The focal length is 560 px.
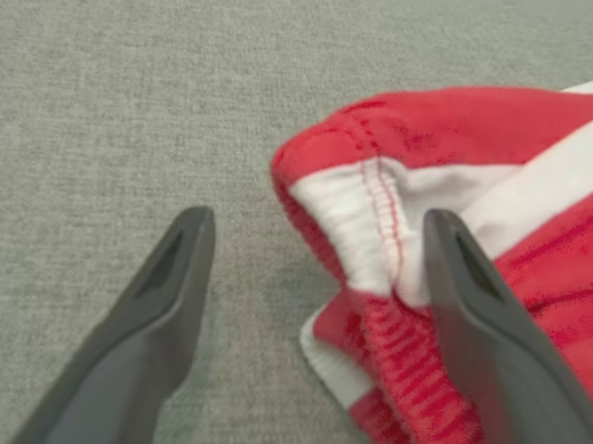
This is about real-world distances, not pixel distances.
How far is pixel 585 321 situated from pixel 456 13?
16.9 centimetres

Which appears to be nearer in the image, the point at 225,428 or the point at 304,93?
the point at 225,428

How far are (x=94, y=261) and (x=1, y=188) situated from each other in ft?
0.100

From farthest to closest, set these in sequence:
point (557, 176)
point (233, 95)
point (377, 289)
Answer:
1. point (233, 95)
2. point (557, 176)
3. point (377, 289)

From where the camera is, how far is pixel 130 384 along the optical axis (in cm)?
7.3

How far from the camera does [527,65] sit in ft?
0.694

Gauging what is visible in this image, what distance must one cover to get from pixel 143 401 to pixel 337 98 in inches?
4.70

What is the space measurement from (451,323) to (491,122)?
5.1cm

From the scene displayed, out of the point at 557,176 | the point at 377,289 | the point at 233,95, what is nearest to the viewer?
the point at 377,289

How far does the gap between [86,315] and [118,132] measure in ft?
0.179

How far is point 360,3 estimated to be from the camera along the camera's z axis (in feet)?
0.740

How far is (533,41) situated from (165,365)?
21.3cm

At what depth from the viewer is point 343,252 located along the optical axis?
0.326 feet

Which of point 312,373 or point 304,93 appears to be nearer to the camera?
point 312,373

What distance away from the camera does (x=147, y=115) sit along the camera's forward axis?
0.152 metres

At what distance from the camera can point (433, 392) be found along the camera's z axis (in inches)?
3.67

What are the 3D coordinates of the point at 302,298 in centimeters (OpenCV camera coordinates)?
(0.1, 1.6, 12.2)

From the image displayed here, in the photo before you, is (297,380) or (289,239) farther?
(289,239)

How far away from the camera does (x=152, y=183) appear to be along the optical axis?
0.447 feet

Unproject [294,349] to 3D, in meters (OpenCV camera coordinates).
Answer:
(0.000, 0.026, 0.114)

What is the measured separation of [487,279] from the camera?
87mm

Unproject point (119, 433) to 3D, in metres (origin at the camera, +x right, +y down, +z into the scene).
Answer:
(-0.022, 0.026, 0.069)

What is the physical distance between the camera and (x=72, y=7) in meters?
0.183
